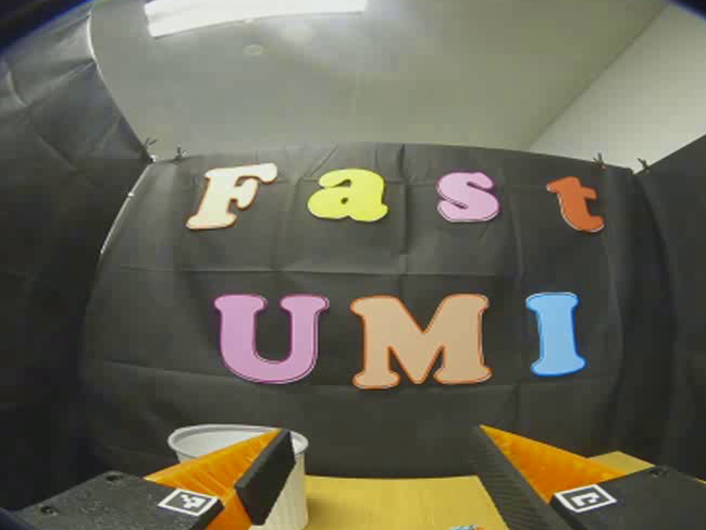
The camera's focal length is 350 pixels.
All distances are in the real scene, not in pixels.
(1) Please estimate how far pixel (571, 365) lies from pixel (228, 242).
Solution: Around 913 millimetres
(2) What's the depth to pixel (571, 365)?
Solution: Around 662 millimetres
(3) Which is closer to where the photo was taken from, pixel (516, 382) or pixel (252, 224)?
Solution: Pixel (516, 382)
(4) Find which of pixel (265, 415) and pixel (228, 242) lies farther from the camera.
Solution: Pixel (228, 242)
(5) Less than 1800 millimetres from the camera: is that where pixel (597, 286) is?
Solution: Yes
